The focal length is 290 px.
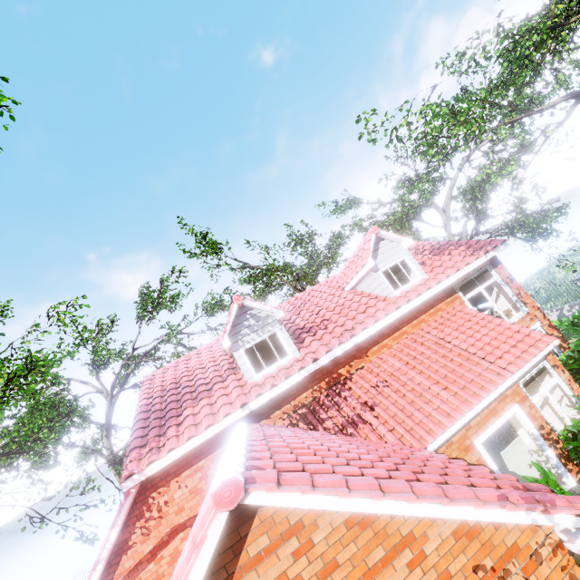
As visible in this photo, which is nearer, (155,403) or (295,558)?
(295,558)

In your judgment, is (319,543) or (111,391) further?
(111,391)

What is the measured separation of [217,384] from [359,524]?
745 centimetres

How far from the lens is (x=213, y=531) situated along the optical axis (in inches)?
111

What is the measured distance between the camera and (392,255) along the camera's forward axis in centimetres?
1157

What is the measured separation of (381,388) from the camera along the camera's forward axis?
29.1ft

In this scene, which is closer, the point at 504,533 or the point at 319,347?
the point at 504,533

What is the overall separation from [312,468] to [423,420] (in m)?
5.13

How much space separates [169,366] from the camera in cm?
1323

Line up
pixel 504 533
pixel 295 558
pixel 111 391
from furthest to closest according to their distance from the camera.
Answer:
pixel 111 391 → pixel 504 533 → pixel 295 558

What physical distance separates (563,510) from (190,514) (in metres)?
8.27

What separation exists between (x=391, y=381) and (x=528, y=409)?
360 centimetres

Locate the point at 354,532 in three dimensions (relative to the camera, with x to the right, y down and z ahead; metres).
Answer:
(0.72, 2.69, 3.21)

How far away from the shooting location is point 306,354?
950cm

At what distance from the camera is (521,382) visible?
8.28 meters

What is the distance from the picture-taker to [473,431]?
761 cm

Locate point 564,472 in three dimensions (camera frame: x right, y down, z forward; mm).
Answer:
(7108, 4735, 7520)

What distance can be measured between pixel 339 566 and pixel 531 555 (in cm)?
230

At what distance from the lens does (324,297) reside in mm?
13664

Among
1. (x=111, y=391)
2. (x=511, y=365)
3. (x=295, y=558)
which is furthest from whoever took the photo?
(x=111, y=391)

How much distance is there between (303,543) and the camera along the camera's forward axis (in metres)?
3.12

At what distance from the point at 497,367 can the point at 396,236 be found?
564 cm

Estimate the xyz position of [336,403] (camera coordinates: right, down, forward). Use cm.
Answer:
(144, 352, 898)
